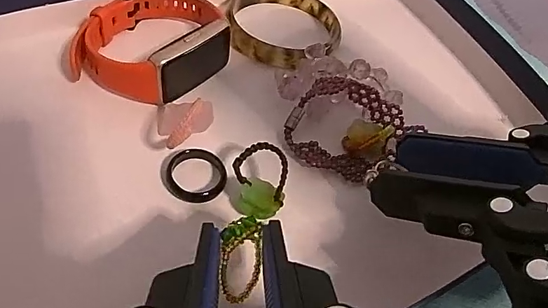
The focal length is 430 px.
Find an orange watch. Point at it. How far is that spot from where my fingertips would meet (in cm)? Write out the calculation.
Where the fingertips would meet: at (238, 238), depth ~ 13.1 cm
Orange watch: at (193, 58), depth ~ 17.5 cm
Ahead = object depth - fingertip depth = 17.5 - 13.1 = 4.4 cm
Right of the fingertips ~ -1.8 cm
Down from the fingertips ~ -6.3 cm
Total distance = sqrt(ahead**2 + right**2 + down**2) = sqrt(4.4**2 + (-1.8)**2 + (-6.3)**2) = 7.9 cm
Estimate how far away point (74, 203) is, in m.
0.145
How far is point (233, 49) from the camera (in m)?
0.210
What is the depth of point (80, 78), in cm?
17.8
